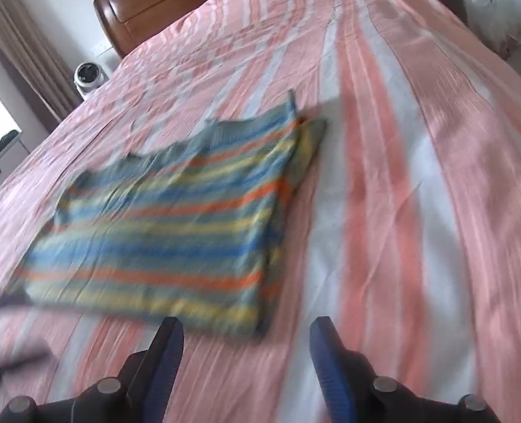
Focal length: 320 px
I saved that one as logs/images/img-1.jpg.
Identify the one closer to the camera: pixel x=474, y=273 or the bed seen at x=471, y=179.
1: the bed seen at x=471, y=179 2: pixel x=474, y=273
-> 2
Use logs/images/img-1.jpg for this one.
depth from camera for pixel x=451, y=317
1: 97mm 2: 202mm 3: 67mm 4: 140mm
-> 4
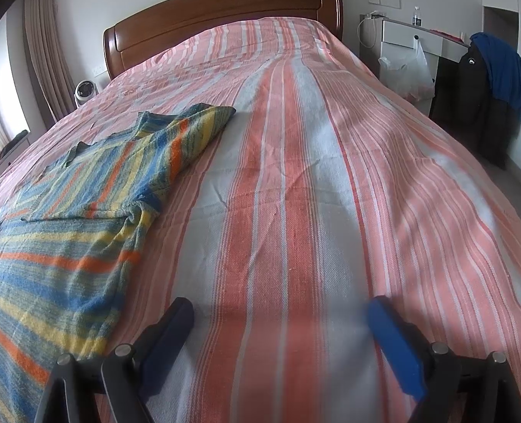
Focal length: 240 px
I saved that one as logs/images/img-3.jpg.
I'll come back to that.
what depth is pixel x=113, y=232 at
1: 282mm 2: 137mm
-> 2
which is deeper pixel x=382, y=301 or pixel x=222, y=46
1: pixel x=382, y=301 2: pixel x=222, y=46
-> 2
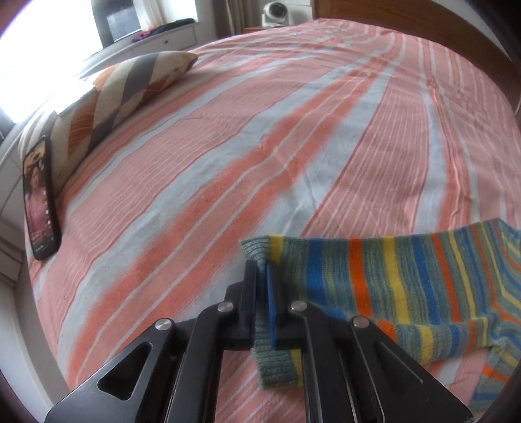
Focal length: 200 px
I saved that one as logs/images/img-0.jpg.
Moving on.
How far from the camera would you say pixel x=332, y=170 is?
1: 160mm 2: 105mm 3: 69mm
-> 1
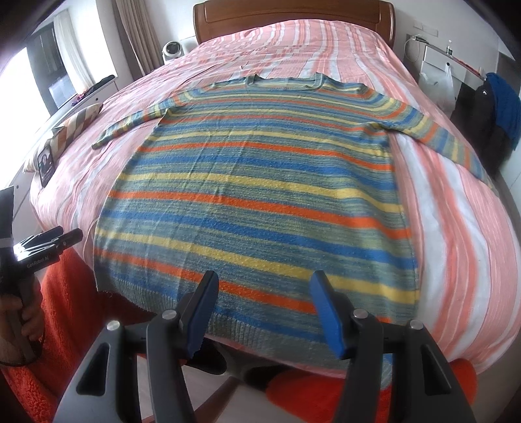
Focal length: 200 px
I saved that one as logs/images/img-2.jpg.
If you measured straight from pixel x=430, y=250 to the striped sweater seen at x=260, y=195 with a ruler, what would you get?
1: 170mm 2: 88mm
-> 1
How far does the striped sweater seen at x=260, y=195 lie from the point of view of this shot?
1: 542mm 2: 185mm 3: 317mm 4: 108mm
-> 2
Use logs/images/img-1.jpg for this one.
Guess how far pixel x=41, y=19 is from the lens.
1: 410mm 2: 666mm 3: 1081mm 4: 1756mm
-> 4
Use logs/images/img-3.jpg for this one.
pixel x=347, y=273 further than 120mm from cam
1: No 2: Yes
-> 1
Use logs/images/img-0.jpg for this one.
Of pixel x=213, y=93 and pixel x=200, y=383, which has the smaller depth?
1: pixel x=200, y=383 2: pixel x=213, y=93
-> 1
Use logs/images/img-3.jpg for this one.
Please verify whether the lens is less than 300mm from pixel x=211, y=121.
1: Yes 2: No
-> 1
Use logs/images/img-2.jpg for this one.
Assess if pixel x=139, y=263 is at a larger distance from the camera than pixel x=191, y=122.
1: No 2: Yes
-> 1
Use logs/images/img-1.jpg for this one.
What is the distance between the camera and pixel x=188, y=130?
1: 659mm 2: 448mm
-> 2
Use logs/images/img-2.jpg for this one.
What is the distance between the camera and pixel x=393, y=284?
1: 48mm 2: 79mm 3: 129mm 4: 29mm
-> 3
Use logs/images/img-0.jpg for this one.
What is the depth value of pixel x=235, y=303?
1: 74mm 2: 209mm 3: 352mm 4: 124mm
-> 1
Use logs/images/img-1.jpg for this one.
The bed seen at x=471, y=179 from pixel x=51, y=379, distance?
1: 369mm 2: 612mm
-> 1
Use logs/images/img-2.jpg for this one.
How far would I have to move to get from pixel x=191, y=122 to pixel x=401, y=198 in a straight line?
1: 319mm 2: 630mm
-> 1
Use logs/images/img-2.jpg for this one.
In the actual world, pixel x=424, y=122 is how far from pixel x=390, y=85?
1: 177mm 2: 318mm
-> 1
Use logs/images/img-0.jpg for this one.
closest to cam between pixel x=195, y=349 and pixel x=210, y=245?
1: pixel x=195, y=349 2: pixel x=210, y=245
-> 1
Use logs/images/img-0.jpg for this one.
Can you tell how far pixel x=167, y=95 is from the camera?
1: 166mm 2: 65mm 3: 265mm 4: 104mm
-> 3
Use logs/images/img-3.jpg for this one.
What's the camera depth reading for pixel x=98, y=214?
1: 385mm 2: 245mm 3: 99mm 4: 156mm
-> 4
